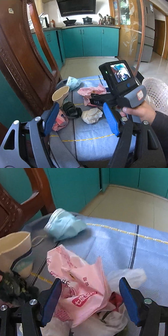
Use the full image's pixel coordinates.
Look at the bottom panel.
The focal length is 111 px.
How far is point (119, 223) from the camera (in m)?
0.255
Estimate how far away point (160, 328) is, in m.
0.112
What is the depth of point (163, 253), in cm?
19.3
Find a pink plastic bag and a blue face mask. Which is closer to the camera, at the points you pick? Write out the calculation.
Pink plastic bag: pixel (82, 283), depth ~ 10.5 cm
Blue face mask: pixel (63, 224), depth ~ 21.1 cm
Compare the depths: 10.5 < 21.1
Closer: pink plastic bag
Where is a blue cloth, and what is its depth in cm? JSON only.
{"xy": [161, 257], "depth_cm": 18.8}
